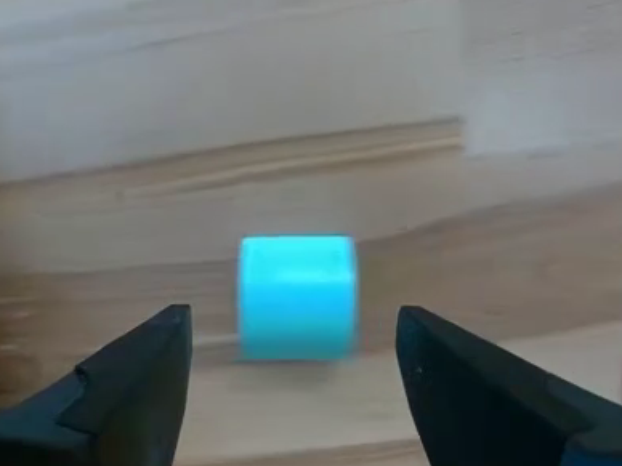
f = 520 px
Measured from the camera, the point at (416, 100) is 13.7 centimeters away.
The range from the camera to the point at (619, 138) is 14.4 centimeters.
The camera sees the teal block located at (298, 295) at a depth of 13.1 centimeters.
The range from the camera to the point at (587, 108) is 14.1 centimeters.
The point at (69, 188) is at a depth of 13.6 centimeters.
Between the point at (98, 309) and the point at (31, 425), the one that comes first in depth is the point at (31, 425).
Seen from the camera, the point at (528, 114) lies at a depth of 14.0 centimeters.
